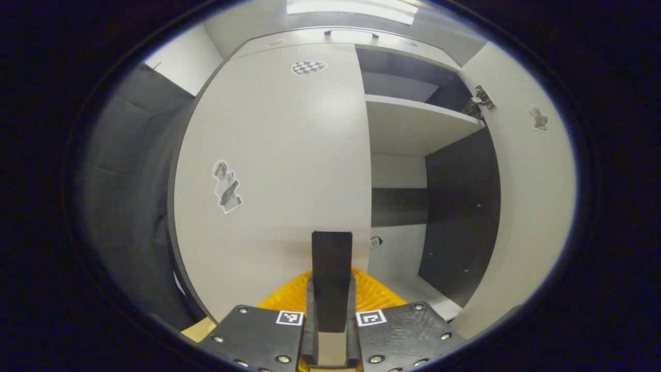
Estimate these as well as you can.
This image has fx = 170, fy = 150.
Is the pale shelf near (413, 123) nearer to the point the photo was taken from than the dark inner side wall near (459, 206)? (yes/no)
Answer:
yes
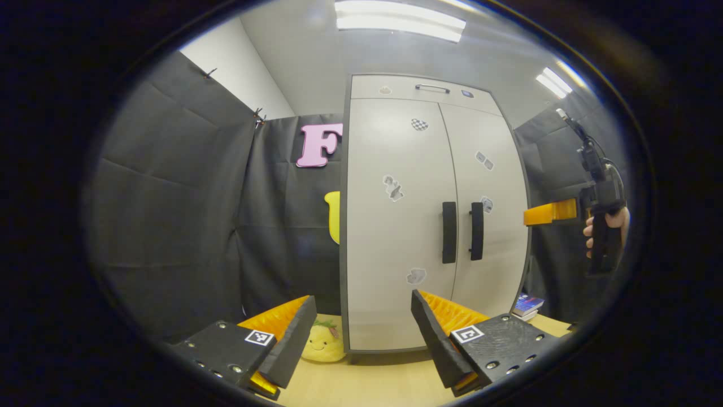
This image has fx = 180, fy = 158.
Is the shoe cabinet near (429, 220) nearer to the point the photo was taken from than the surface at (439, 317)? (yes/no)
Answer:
no
